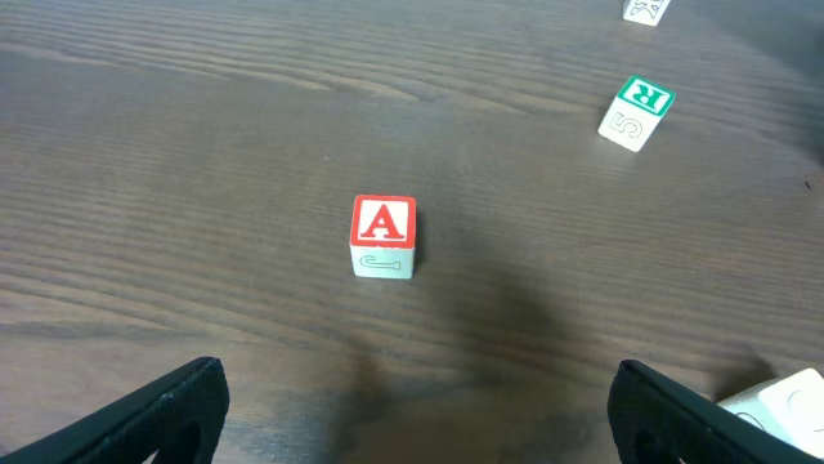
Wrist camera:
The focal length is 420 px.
Which half of the photo, right or left, would you crop off to get rid of the cube located at (779, 405)?
right
With zero at the image's left edge, would a horizontal ruler reading at the block located at (381, 236) exceed one at the cube located at (779, 405)?
no
